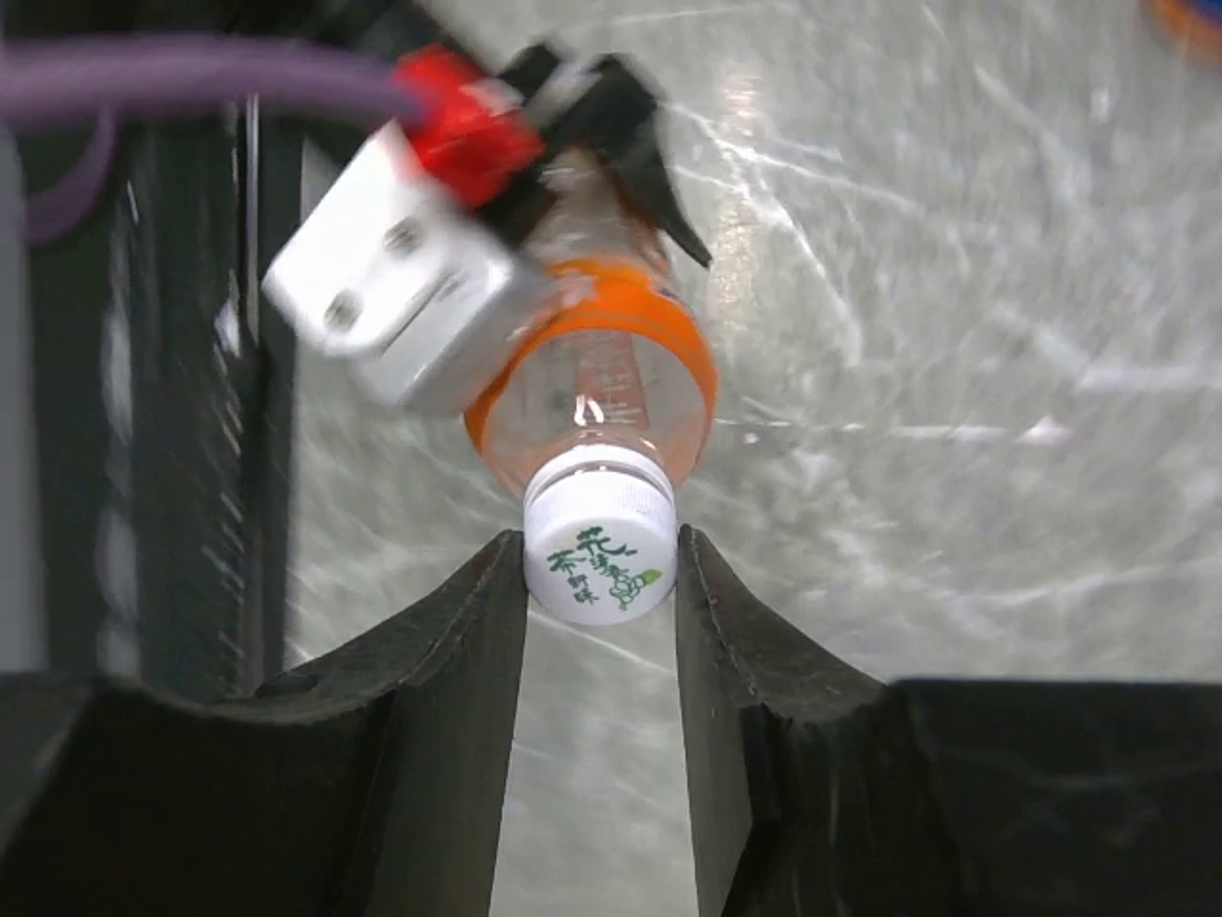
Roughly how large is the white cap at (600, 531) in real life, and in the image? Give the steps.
Actual size: about 3.3 cm
Edge pixels: (600, 446), (600, 623)
Size in the image = 623 - 446 = 177 px
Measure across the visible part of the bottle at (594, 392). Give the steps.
Actual size: about 5.0 cm
Edge pixels: (505, 372), (710, 419)
Size in the image = sqrt((710 - 505)^2 + (419 - 372)^2) = 210 px
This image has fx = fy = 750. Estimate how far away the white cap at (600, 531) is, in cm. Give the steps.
Depth = focal length * actual size / size in the image = 750 * 3.3 / 177 = 14.0 cm
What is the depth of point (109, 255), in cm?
41.3
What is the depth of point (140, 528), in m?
0.425
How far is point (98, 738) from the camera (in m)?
0.036
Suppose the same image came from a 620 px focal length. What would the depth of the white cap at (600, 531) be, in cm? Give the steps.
Depth = focal length * actual size / size in the image = 620 * 3.3 / 177 = 11.6 cm
